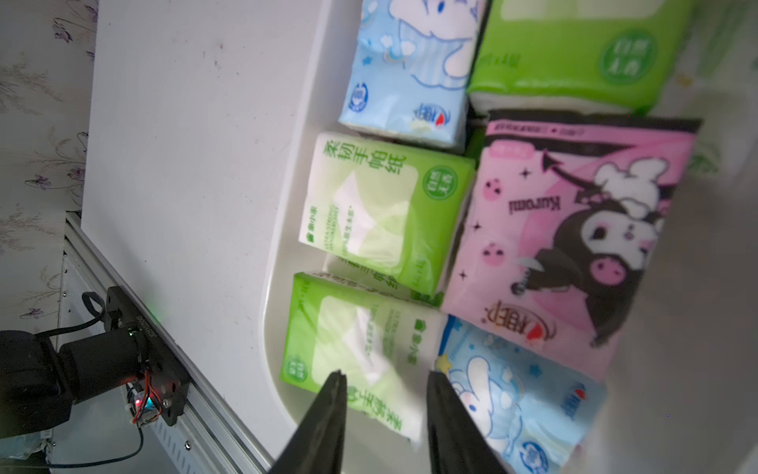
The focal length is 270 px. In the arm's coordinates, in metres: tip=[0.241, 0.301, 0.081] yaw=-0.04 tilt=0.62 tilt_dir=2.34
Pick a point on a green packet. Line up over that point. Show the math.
Green packet: at (353, 335)
Spot straight below the gripper: (395, 369)
Error right in the picture ≈ -0.018 m
Error up in the picture ≈ 0.010 m
Picture right, in the arm's axes = (cos(yaw), sin(yaw)) = (cos(-0.04), sin(-0.04)) = (0.999, -0.040)
Picture up, in the arm's axes = (-sin(yaw), cos(yaw)) = (0.040, 0.999)
Move = error right · picture right + error up · picture up = -0.018 · (0.999, -0.040) + 0.010 · (0.040, 0.999) = (-0.018, 0.011) m
New position = tip + move = (0.241, 0.301) + (-0.018, 0.011) = (0.223, 0.312) m
Distance to move = √((-0.018)² + 0.011²) = 0.021 m
Already lined up (within 0.02 m)? 0.021 ≥ 0.02, so no
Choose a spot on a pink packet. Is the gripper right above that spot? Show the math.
Pink packet: at (575, 229)
Spot straight below the gripper: (395, 369)
Error right in the picture ≈ 0.057 m
Error up in the picture ≈ 0.053 m
Picture right, in the arm's axes = (cos(yaw), sin(yaw)) = (cos(-0.04), sin(-0.04)) = (0.999, -0.040)
Picture up, in the arm's axes = (-sin(yaw), cos(yaw)) = (0.040, 0.999)
Move = error right · picture right + error up · picture up = 0.057 · (0.999, -0.040) + 0.053 · (0.040, 0.999) = (0.059, 0.051) m
New position = tip + move = (0.241, 0.301) + (0.059, 0.051) = (0.300, 0.352) m
Distance to move = √(0.059² + 0.051²) = 0.078 m
Lined up (within 0.02 m)? 0.078 ≥ 0.02, so no
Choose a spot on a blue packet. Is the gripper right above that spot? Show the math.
Blue packet: at (404, 69)
Spot straight below the gripper: (395, 369)
Error right in the picture ≈ 0.003 m
Error up in the picture ≈ 0.108 m
Picture right, in the arm's axes = (cos(yaw), sin(yaw)) = (cos(-0.04), sin(-0.04)) = (0.999, -0.040)
Picture up, in the arm's axes = (-sin(yaw), cos(yaw)) = (0.040, 0.999)
Move = error right · picture right + error up · picture up = 0.003 · (0.999, -0.040) + 0.108 · (0.040, 0.999) = (0.007, 0.108) m
New position = tip + move = (0.241, 0.301) + (0.007, 0.108) = (0.248, 0.409) m
Distance to move = √(0.007² + 0.108²) = 0.108 m
Lined up (within 0.02 m)? 0.108 ≥ 0.02, so no
